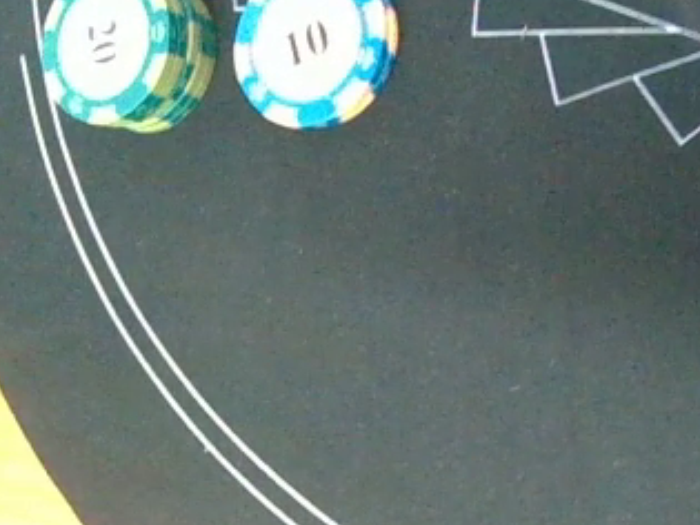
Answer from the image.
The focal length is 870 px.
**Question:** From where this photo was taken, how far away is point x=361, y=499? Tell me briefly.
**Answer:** Close to 8.1 inches.

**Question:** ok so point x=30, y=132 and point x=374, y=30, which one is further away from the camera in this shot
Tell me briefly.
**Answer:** The farther one is point x=30, y=132.

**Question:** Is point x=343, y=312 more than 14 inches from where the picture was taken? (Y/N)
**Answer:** N

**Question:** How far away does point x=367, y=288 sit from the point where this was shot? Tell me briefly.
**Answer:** Close to 8.2 inches.

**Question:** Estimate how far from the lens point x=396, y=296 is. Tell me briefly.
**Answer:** About 8.1 inches.

